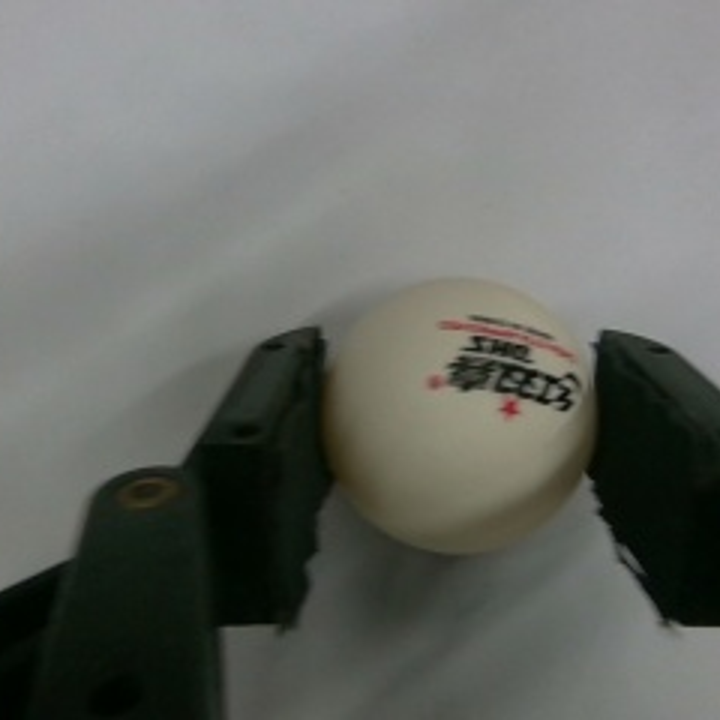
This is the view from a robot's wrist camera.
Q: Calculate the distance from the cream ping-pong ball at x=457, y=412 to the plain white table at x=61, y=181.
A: 9.1 cm
